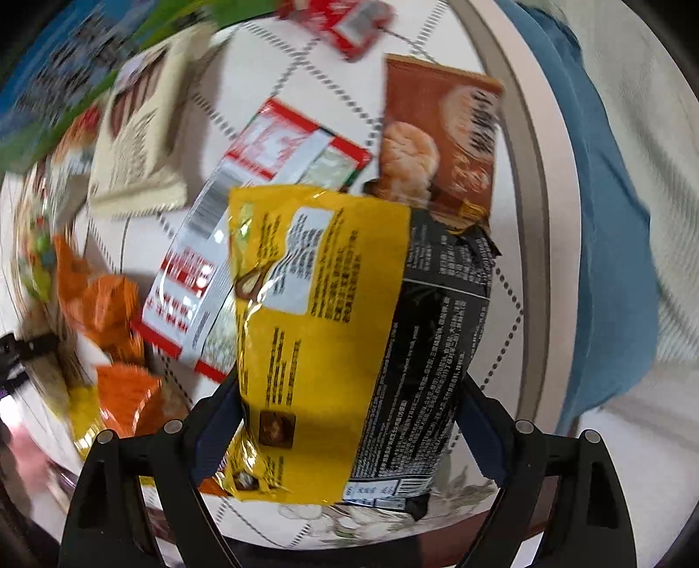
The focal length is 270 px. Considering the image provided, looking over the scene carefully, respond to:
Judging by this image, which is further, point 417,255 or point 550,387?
point 550,387

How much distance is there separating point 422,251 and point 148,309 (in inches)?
4.07

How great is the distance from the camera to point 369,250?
0.075 m

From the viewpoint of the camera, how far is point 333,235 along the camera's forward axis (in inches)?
2.95

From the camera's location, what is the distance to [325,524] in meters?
0.103

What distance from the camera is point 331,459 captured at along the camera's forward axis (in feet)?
0.268

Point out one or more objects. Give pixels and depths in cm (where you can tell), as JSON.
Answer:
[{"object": "blue cloth", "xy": [612, 218]}, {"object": "yellow snack bag", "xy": [315, 306]}, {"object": "red packet", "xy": [344, 22]}, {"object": "black snack bag", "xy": [437, 328], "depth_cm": 7.6}, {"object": "brown biscuit packet", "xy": [441, 144]}, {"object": "cream box", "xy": [135, 148]}]

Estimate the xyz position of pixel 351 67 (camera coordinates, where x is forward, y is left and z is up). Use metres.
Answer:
(0.078, -0.002, 0.088)

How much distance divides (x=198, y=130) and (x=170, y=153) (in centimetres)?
1.5

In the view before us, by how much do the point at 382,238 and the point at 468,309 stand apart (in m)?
0.034

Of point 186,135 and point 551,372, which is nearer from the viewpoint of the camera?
point 186,135

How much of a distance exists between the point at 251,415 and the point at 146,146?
0.382 feet

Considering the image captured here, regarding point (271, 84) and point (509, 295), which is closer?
point (271, 84)

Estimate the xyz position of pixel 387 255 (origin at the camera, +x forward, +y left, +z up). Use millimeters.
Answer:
(75, -11, 11)

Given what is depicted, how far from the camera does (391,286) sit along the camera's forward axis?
7.4 cm

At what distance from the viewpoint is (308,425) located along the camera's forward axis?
79 mm

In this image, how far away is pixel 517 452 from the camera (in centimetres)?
5.3

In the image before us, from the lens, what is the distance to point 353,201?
77 millimetres
